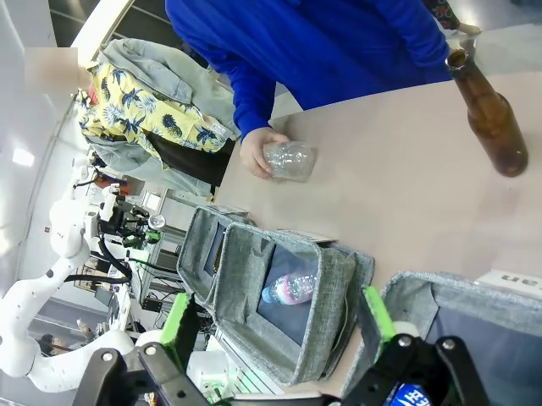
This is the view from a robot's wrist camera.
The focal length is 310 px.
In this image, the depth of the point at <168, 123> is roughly 100.8 cm.
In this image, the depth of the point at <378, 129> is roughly 52.2 cm.
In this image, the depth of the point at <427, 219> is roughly 39.1 cm.
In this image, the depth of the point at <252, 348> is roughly 51.3 cm.
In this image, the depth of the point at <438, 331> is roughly 31.7 cm.
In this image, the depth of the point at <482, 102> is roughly 22.4 cm.
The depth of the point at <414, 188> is 42.4 cm.
